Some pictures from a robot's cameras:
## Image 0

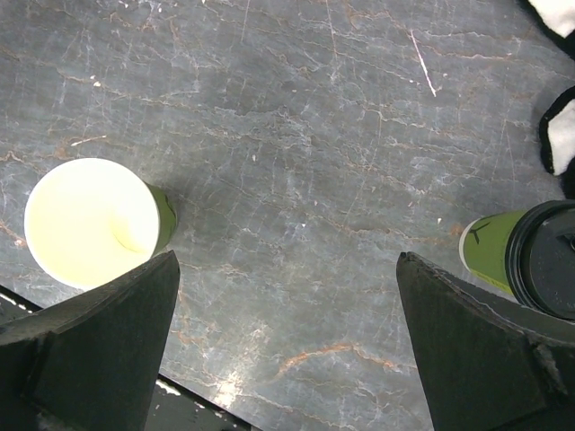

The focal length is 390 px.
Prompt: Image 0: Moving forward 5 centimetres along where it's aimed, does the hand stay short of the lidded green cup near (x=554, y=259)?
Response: Yes

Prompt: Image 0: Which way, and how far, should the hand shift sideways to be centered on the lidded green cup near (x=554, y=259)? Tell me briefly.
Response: Best guess: 18.4 centimetres to the right.

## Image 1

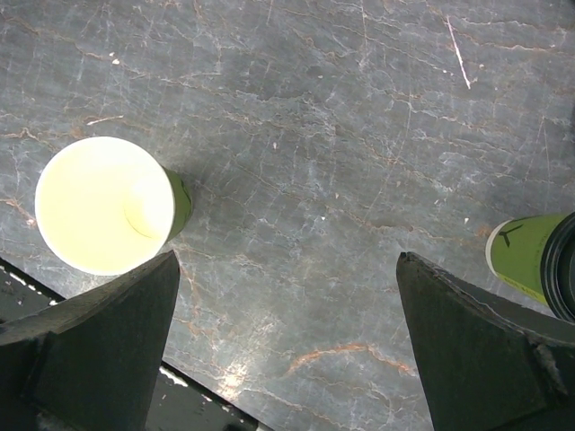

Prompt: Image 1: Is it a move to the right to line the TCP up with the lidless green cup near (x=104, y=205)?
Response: No

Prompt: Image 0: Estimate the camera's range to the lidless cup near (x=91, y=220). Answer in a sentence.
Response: The depth is 30.0 centimetres.

